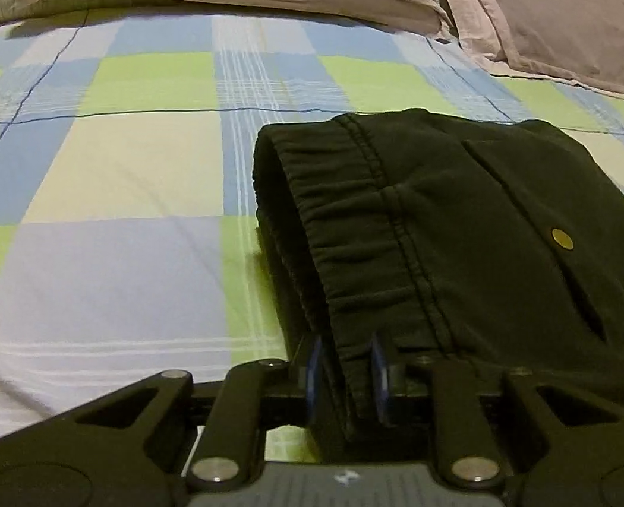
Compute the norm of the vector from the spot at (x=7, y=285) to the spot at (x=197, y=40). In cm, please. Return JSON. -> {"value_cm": 47.1}
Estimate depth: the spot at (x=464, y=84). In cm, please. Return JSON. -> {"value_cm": 60.0}
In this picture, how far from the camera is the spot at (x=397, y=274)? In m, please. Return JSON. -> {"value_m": 0.176}
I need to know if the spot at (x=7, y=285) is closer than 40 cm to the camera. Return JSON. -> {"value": true}
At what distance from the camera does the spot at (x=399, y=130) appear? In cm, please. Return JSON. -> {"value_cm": 22.9}
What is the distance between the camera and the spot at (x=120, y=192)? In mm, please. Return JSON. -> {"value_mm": 304}
